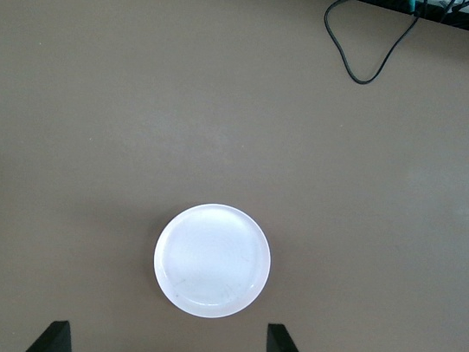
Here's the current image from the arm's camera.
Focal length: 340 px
the plate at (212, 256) forward distance from tips along the gripper's axis: 0.374 m
the plate sideways distance from gripper: right: 0.044 m
